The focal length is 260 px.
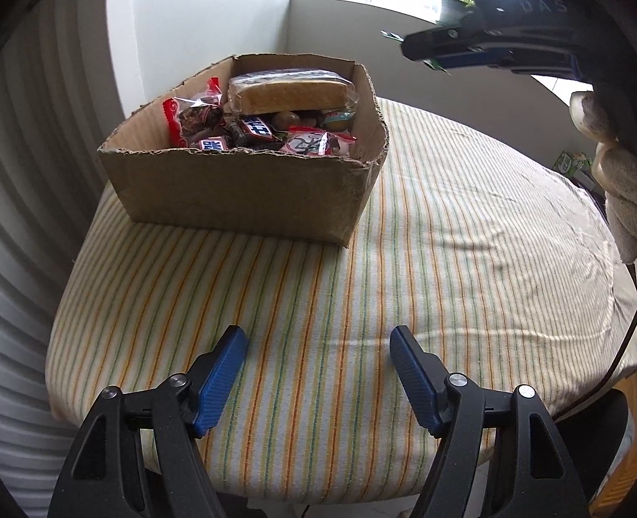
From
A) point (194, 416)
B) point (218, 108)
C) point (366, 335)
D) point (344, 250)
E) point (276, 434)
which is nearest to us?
point (194, 416)

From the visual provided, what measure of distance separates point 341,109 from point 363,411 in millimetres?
245

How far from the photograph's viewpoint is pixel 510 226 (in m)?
0.19

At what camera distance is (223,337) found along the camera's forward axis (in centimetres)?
10.0

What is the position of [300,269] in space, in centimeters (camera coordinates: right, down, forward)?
(-1.0, 0.6, 14.0)

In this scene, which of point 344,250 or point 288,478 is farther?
point 344,250

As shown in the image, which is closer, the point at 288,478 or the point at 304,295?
the point at 288,478

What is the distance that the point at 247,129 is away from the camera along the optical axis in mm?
174

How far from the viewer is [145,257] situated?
0.13 m

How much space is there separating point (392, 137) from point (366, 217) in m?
0.14

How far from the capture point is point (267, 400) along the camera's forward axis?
0.324 feet

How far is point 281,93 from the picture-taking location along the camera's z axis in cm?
19.1

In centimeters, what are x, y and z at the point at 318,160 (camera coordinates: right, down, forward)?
(0.0, -4.0, 9.9)

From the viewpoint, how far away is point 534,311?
14.2 cm

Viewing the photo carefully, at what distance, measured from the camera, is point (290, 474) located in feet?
0.26

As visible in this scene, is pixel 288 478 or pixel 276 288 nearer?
pixel 288 478

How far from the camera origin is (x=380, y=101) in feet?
1.03

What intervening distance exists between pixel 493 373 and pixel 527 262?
11.9 centimetres

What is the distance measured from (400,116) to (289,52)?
54.3 centimetres

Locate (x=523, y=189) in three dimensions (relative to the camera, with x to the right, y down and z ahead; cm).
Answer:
(27.7, -9.5, 25.2)

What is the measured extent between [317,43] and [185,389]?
81.7 centimetres

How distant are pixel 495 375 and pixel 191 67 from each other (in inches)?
16.26

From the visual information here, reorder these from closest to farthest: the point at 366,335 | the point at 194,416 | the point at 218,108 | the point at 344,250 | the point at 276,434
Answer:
the point at 194,416 < the point at 276,434 < the point at 366,335 < the point at 344,250 < the point at 218,108
